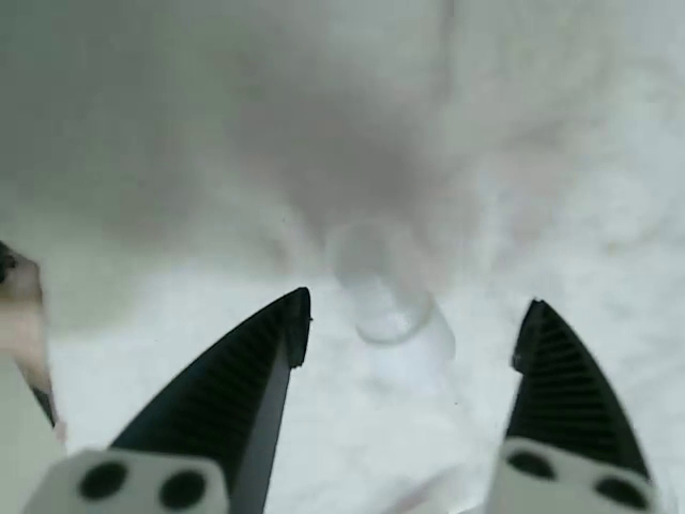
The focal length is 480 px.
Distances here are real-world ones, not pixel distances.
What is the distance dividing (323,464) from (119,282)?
9.3 cm

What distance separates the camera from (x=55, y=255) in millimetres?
131

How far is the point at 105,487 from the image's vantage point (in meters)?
0.070

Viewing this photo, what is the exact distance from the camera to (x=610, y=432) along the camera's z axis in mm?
85

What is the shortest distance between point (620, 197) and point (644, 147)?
16 mm

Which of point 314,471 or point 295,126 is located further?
point 314,471

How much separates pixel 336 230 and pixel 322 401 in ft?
0.193

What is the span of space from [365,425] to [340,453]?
0.015 meters

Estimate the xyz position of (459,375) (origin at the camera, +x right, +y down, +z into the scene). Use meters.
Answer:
(0.038, 0.041, 0.168)

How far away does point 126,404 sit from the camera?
0.157 meters

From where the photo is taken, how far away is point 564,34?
0.126m

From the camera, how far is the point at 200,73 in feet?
0.383

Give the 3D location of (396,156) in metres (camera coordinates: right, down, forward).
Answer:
(0.013, -0.028, 0.133)

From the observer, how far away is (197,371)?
0.101 m

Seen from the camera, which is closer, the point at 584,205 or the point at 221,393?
the point at 221,393

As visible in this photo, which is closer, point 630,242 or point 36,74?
point 36,74

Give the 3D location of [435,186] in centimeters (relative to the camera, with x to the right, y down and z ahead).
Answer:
(2.4, -2.0, 13.9)

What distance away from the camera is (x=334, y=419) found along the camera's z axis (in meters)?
0.167

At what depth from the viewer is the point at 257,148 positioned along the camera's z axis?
12.6 centimetres

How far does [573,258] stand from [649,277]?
1.22 inches

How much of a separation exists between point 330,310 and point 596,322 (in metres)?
0.095
